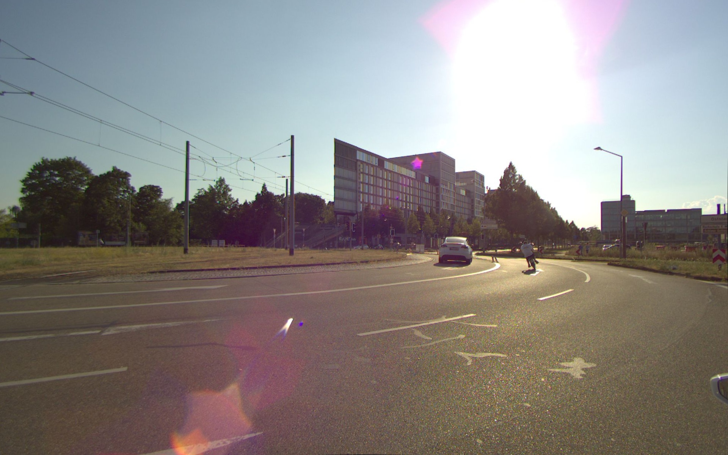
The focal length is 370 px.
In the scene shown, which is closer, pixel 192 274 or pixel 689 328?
pixel 689 328

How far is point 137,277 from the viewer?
11729mm

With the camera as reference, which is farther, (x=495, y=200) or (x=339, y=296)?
(x=495, y=200)

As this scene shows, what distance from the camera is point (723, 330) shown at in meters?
6.23

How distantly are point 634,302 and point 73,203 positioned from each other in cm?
9623

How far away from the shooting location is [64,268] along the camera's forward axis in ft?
46.8

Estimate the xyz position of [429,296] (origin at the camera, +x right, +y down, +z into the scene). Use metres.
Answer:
(1.51, 1.52, 8.90)

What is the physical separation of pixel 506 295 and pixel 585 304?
1.70m

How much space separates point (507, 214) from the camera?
6085 centimetres

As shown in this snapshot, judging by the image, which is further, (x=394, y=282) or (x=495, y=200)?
(x=495, y=200)

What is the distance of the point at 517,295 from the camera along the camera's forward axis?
954 cm

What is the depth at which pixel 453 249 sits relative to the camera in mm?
21792

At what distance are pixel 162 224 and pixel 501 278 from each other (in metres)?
68.5

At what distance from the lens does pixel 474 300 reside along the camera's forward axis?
849 cm

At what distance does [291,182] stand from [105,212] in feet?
201

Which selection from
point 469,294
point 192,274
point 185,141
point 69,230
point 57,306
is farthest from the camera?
point 69,230

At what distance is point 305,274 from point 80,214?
269 ft

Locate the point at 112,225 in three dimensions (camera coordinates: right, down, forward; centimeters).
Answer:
(-5168, -89, 7577)

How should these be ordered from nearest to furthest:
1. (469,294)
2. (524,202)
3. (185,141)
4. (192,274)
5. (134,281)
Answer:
1. (469,294)
2. (134,281)
3. (192,274)
4. (185,141)
5. (524,202)

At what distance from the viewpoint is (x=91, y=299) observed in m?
8.09

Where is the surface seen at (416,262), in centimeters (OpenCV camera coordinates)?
(283, 173, 2104)

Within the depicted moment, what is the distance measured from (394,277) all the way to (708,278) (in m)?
13.7

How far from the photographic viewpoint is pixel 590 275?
593 inches
